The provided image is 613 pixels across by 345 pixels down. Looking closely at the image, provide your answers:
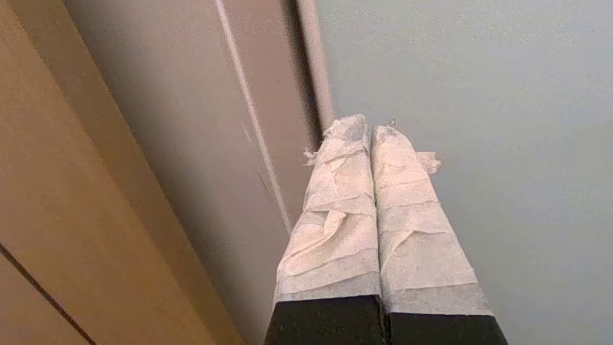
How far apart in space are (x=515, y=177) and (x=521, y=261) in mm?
142

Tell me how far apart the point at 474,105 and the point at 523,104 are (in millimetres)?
42

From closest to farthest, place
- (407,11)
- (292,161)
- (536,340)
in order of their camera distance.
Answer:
1. (407,11)
2. (292,161)
3. (536,340)

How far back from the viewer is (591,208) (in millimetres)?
498

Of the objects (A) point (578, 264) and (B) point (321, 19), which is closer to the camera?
(B) point (321, 19)

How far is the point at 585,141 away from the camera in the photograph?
44.3 cm

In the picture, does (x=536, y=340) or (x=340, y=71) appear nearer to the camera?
(x=340, y=71)

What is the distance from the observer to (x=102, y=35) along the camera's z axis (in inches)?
16.99

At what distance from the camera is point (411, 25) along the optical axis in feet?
1.295

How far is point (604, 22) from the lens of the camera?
1.190 feet

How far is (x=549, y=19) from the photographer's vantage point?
0.369 m

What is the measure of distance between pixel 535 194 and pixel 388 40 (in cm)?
23.4

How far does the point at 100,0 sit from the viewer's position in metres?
0.408

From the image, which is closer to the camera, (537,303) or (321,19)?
(321,19)

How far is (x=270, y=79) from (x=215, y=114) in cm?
7.1

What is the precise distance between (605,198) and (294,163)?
1.045 feet

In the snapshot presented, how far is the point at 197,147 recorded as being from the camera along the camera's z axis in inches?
19.87

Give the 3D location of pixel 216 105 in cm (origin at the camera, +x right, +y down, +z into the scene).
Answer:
(-8.5, -6.4, 46.5)

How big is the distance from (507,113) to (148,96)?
0.336m

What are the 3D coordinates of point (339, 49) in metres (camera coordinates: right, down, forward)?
(0.029, -0.108, 0.424)

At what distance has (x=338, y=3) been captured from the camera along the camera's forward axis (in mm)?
394

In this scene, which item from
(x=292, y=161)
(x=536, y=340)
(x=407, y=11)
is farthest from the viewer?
(x=536, y=340)

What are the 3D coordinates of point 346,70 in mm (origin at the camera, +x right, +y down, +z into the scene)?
(36, -92, 438)
